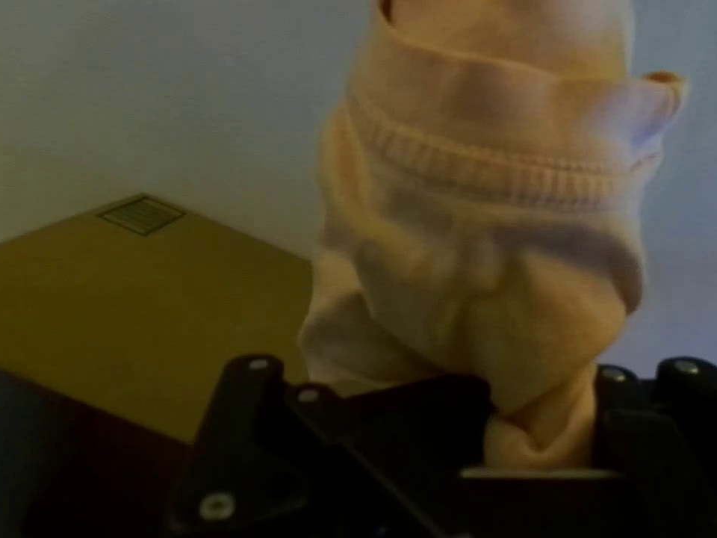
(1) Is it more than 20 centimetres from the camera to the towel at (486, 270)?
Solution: Nope
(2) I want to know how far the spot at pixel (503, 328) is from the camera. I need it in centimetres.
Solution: 12.0 centimetres
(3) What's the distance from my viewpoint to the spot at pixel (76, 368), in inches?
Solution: 9.6 inches
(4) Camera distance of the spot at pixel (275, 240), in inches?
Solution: 19.0 inches
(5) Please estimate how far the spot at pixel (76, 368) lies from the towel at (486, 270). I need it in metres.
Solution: 0.200 metres
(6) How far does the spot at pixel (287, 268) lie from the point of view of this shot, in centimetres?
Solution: 44.3 centimetres
